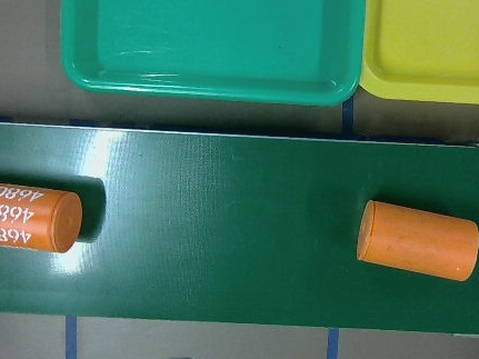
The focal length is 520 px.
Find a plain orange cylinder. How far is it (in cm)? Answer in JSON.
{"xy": [400, 237], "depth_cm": 38.3}
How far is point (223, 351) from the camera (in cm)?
48.7
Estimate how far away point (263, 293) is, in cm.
41.4
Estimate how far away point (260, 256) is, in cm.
41.1
